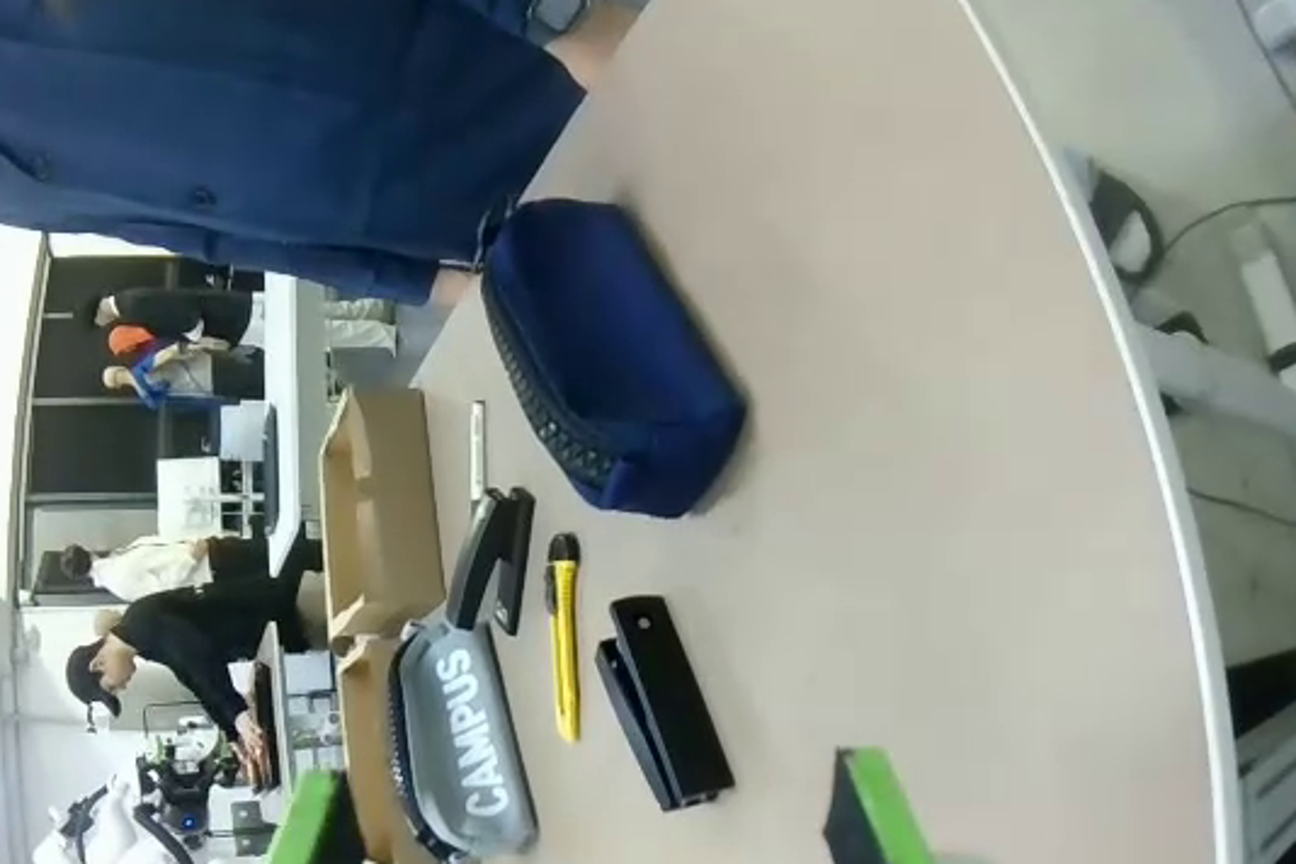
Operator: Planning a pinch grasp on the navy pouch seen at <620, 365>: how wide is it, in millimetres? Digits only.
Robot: 105
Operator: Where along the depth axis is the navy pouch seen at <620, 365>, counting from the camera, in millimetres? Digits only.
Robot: 440
